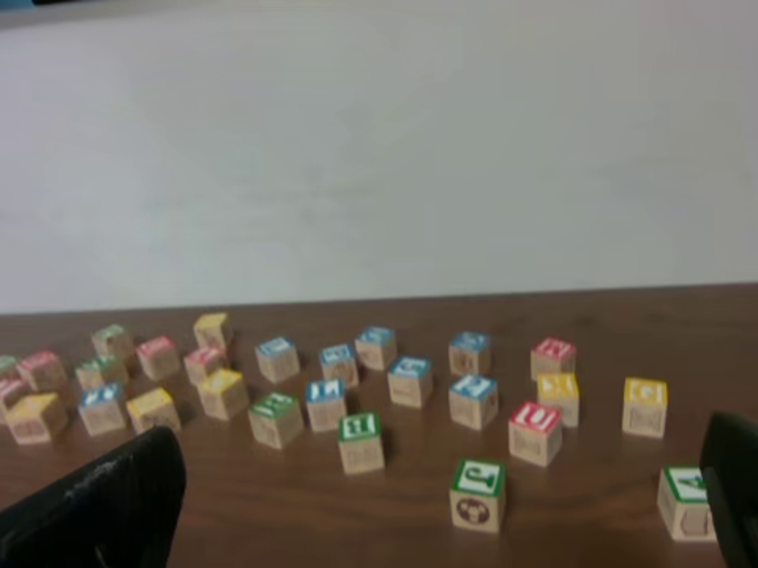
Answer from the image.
Sorting the block located at (479,480) and the cube located at (645,411) by pixel x in ascending order, which comes first, the block located at (479,480) or the cube located at (645,411)?
1: the cube
2: the block
Answer:
2
The arm sets a ruler down so it separates the cube located at (645,411) from the block located at (479,480). Which side of the ruler is the block located at (479,480) on in the image, left or right?
1: left
2: right
Answer:
1
